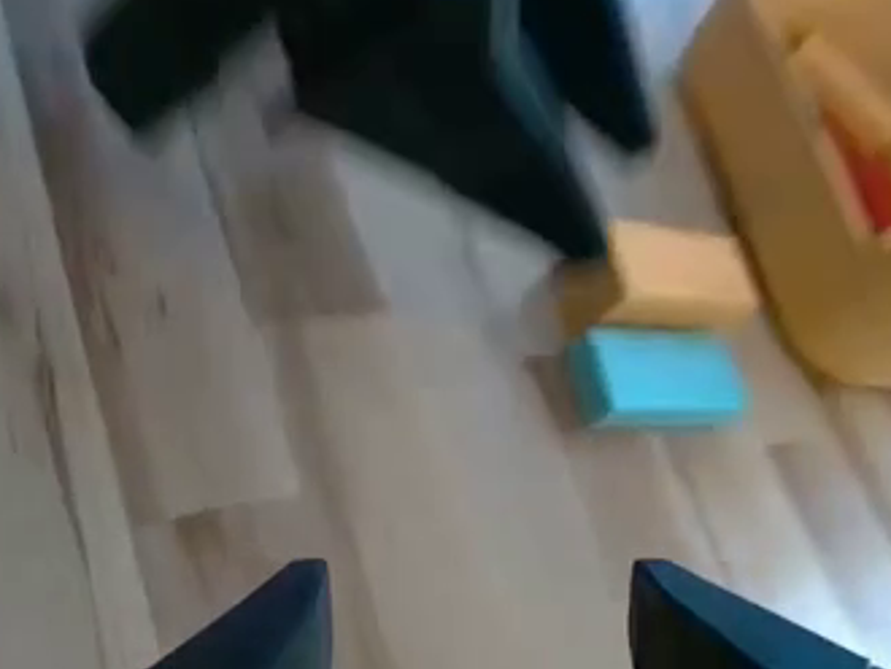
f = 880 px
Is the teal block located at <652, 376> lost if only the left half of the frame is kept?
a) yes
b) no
a
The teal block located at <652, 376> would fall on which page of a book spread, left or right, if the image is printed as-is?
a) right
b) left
a
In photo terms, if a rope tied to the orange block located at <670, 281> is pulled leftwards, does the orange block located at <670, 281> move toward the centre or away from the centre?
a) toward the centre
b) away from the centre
a
